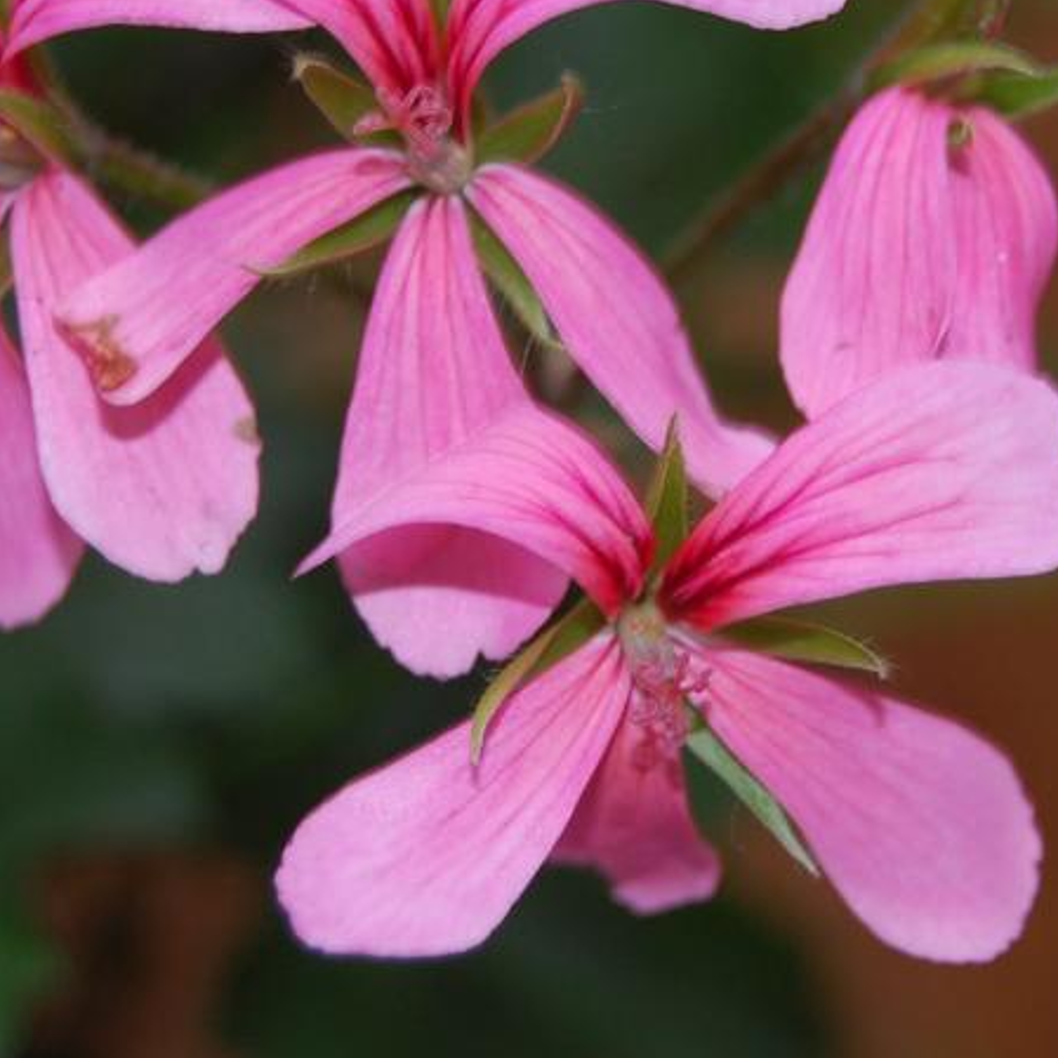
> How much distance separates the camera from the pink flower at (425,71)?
19.0 cm.
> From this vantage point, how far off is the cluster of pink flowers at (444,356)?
18.1 cm.
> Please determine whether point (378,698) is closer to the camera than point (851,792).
No.
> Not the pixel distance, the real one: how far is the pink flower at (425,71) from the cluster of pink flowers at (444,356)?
1.8 cm.
